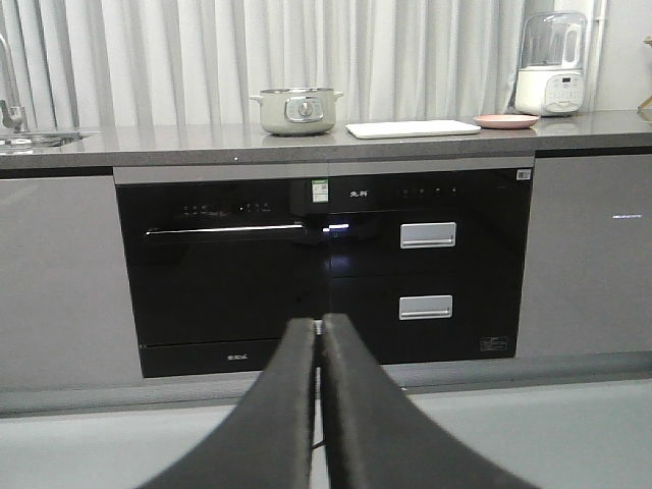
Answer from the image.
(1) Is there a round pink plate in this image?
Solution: yep
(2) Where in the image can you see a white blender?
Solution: (552,63)
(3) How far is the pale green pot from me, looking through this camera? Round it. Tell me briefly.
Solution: The pale green pot sits about 1.5 m away.
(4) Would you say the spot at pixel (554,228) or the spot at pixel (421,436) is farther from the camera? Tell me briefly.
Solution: The spot at pixel (554,228) is more distant.
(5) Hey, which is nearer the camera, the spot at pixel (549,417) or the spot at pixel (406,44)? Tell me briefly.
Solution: The nearer one is the spot at pixel (549,417).
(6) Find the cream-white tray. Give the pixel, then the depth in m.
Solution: (413,129), 1.6 m
